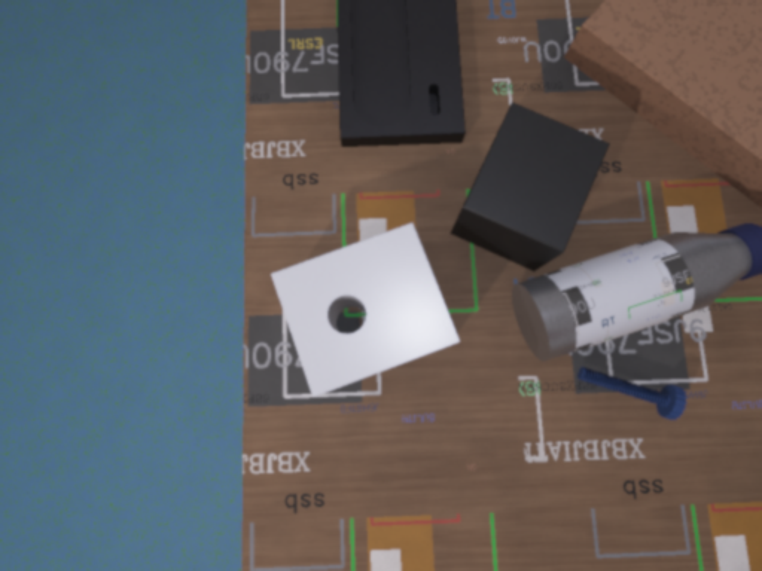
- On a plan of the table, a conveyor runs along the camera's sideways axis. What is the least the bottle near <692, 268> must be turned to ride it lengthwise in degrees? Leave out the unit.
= 18
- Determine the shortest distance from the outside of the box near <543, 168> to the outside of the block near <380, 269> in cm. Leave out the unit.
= 3
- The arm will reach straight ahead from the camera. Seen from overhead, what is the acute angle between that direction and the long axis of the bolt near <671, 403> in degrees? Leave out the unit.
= 70
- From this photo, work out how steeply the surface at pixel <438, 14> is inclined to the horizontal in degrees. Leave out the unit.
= 0
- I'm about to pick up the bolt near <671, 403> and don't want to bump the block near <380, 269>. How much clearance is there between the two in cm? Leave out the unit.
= 8
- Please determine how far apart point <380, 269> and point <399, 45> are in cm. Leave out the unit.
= 16
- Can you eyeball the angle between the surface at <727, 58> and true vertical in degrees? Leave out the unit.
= 90
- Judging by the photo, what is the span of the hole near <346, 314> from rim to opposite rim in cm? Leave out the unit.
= 2
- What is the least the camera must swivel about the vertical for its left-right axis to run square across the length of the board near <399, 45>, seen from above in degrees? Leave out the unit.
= 0
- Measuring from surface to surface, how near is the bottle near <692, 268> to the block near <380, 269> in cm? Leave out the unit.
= 4
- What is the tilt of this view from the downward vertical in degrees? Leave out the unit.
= 10
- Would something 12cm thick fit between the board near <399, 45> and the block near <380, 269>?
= No.
